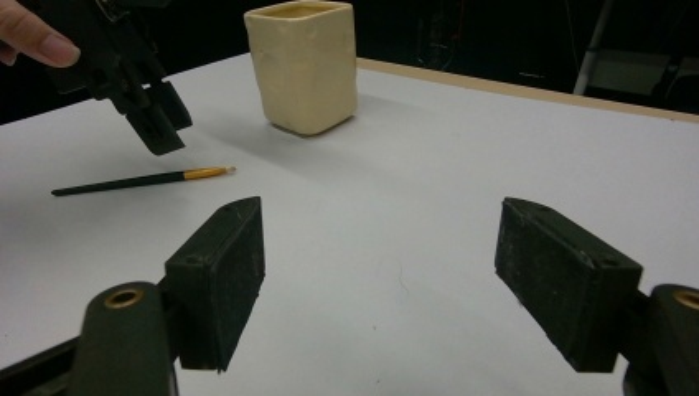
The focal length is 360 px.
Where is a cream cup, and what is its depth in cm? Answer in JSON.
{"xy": [304, 66], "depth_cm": 30.6}
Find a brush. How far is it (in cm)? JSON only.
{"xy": [139, 180], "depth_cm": 29.7}
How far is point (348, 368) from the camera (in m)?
0.162
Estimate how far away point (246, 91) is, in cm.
47.2
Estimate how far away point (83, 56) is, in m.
0.226
